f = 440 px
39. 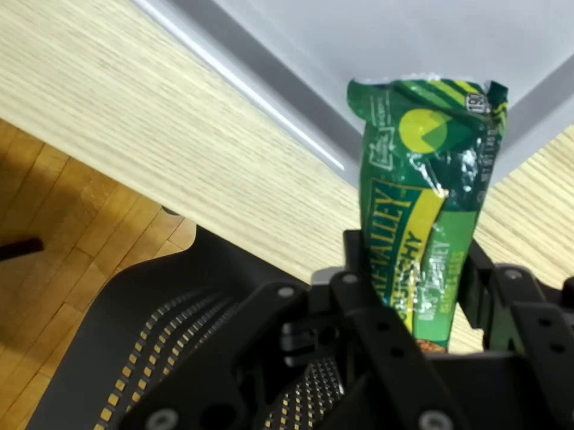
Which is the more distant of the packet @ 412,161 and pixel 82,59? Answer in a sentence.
Pixel 82,59 is further.
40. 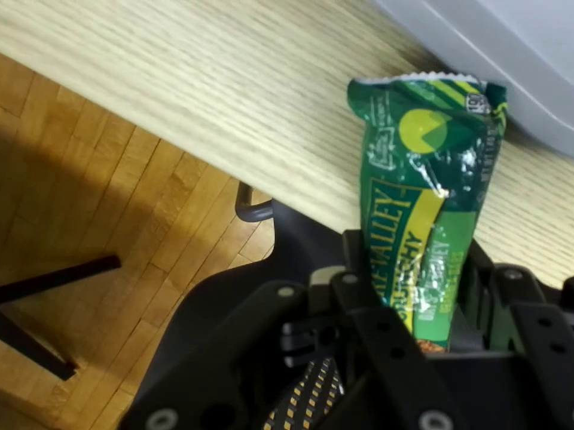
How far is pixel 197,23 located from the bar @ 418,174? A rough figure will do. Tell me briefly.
Estimated: 99 millimetres.
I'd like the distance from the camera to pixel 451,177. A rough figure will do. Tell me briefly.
126 millimetres or so.
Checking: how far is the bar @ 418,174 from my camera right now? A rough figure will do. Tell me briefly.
128 millimetres from the camera.
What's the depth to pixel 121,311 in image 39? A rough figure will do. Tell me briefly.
Maybe 387 millimetres.
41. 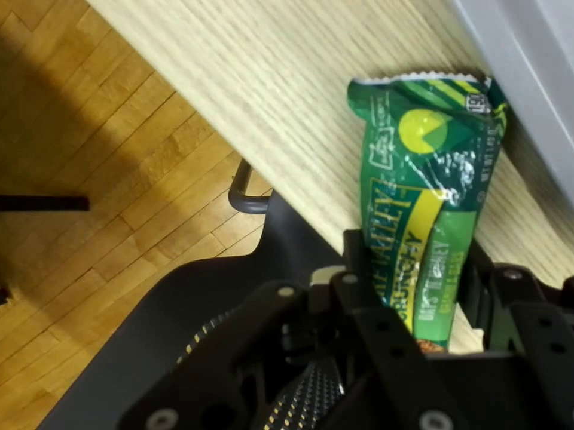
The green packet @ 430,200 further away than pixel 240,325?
yes
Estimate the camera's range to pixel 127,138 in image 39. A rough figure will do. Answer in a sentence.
That's 239 millimetres.
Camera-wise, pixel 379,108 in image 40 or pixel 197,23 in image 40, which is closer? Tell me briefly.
Pixel 379,108 in image 40, by the look of it.
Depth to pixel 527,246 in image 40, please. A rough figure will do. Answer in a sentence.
I'd estimate 182 millimetres.
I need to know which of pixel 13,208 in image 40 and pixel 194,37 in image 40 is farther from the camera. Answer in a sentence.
The more distant is pixel 13,208 in image 40.
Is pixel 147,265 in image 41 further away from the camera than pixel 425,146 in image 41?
yes
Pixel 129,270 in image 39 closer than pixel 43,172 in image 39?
yes
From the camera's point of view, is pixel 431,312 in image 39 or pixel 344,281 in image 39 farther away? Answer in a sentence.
Pixel 431,312 in image 39 lies farther out.
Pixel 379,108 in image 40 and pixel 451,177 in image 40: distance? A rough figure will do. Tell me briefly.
About 30 millimetres.
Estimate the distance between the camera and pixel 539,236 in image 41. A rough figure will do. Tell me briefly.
157 millimetres, roughly.
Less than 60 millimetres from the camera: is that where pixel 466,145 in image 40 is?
no
